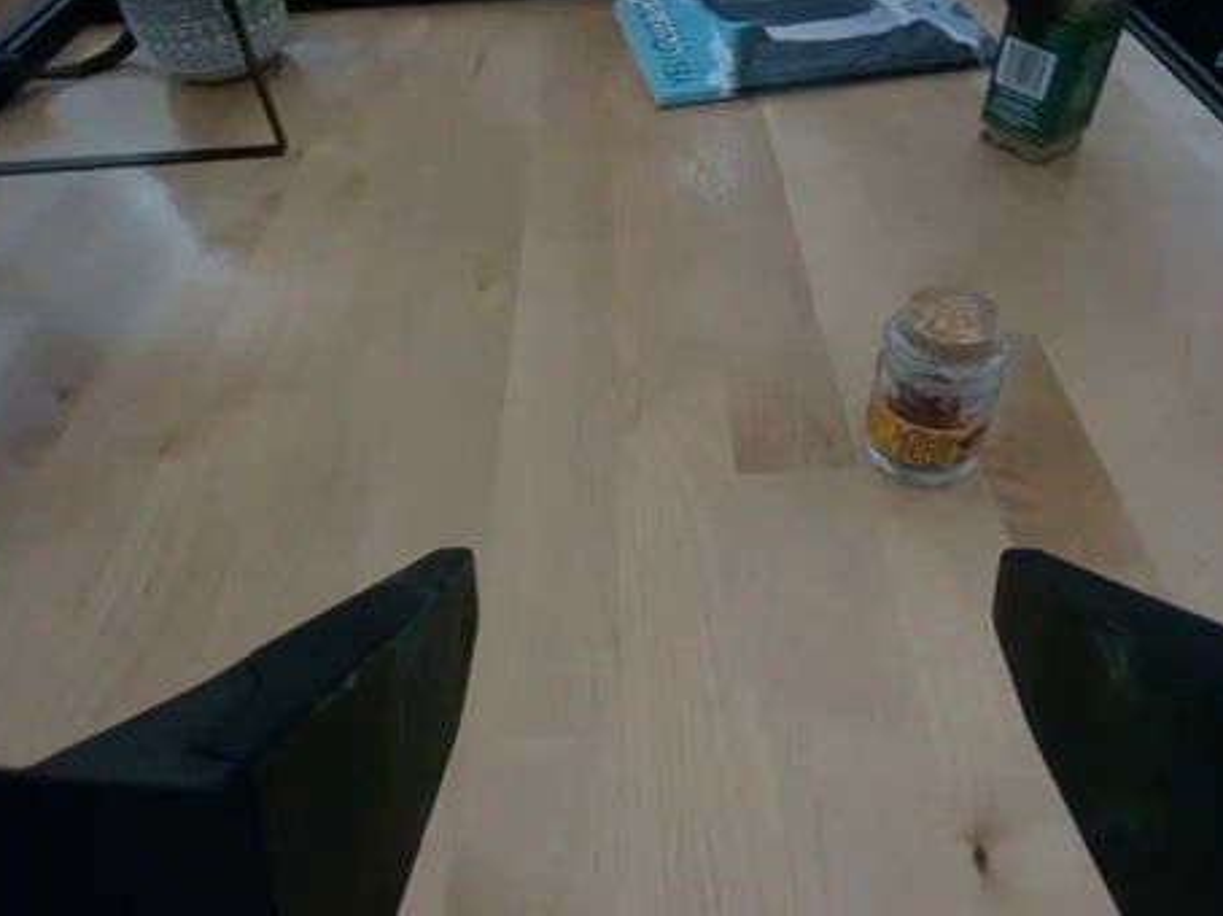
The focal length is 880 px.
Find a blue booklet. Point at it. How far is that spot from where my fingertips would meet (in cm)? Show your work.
Where the fingertips would meet: at (741, 593), depth ≈ 11.0 cm
Blue booklet: at (804, 25), depth ≈ 55.1 cm
Forward = object depth - fingertip depth = 55.1 - 11.0 = 44.1 cm
Right of the fingertips ≈ 8.1 cm
Down from the fingertips ≈ -28.3 cm
Straight-line distance = √(forward² + right² + down²) = √(44.1² + 8.1² + (-28.3)²) = 53.0 cm
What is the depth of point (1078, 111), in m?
0.43
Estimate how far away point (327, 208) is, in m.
0.43
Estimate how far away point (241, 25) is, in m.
0.46
